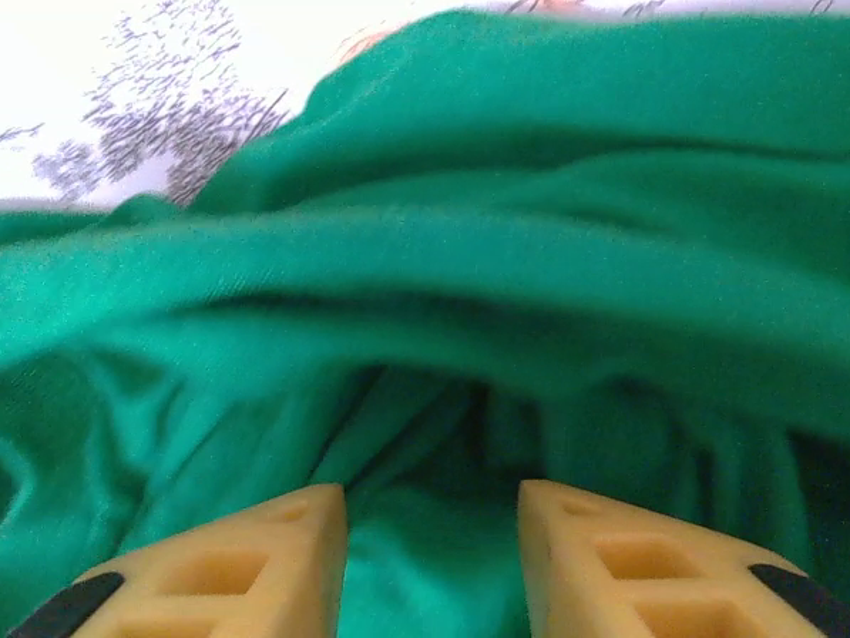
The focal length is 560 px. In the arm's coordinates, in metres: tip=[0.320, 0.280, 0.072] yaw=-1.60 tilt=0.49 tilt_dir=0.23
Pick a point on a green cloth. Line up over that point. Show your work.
Green cloth: at (185, 356)
Going straight down, the gripper lands at: (447, 466)
Error right in the image: about -0.046 m
Error up in the image: about 0.026 m
Image right, in the arm's axes = (cos(yaw), sin(yaw)) = (cos(-1.60), sin(-1.60)) = (-0.029, -1.000)
Image up, in the arm's axes = (-sin(yaw), cos(yaw)) = (1.000, -0.029)
Move = error right * image right + error up * image up = -0.046 * (-0.029, -1.000) + 0.026 * (1.000, -0.029) = (0.027, 0.045) m
New position = tip + move = (0.320, 0.280) + (0.027, 0.045) = (0.347, 0.325) m
Length of the move = sqrt(0.027^2 + 0.045^2) = 0.052 m
Lined up before moving (within 0.02 m)? 0.052 >= 0.02, so no
